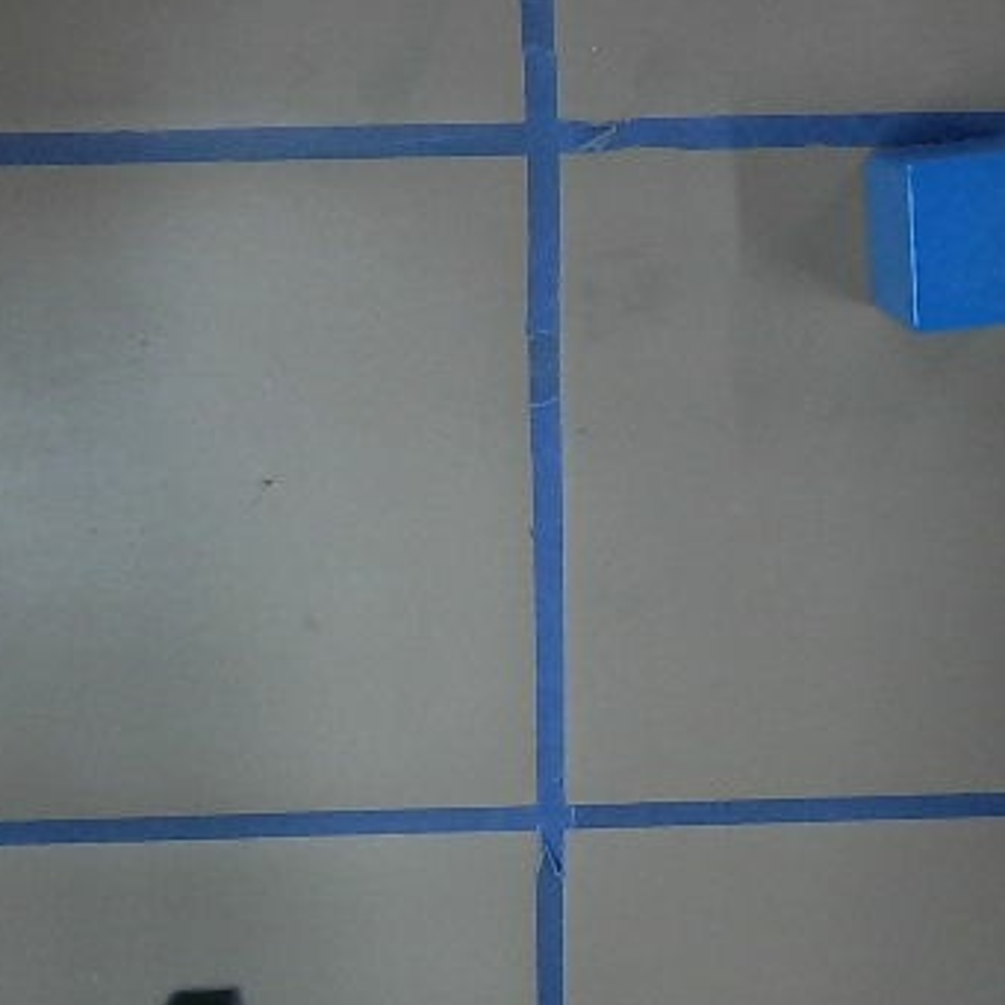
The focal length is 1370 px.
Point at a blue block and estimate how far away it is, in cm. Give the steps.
Position in the image: (974, 225)
Edge pixels: (971, 142), (976, 325)
Apparent size = √((976 − 971)² + (325 − 142)²) = 183 px
True size ≈ 5.1 cm
Depth = focal length × true size ÷ apparent size = 1370 × 5.1 ÷ 183 = 38.2 cm
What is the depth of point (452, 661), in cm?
47.9
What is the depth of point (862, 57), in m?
0.421
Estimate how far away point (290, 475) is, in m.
0.457
